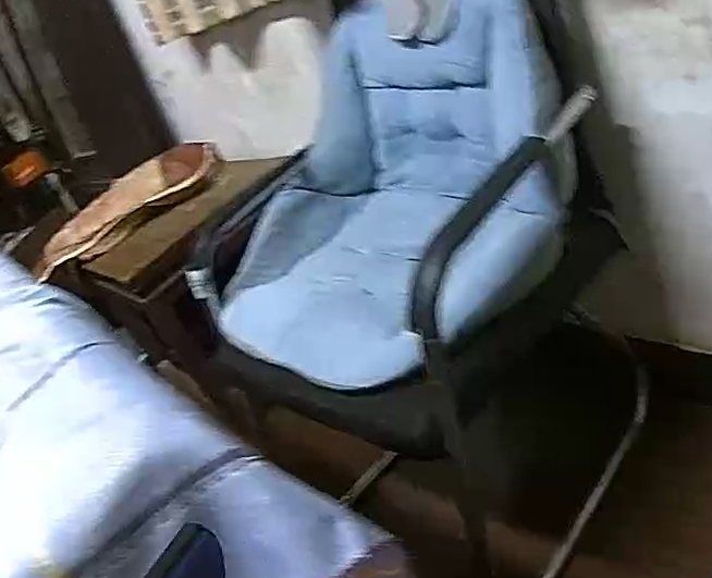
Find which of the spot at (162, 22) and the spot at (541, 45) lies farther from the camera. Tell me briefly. The spot at (162, 22) is further away.
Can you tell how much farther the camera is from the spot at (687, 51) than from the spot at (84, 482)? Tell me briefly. Close to 481 mm.
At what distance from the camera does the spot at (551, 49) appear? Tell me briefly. It's roughly 806 mm from the lens.
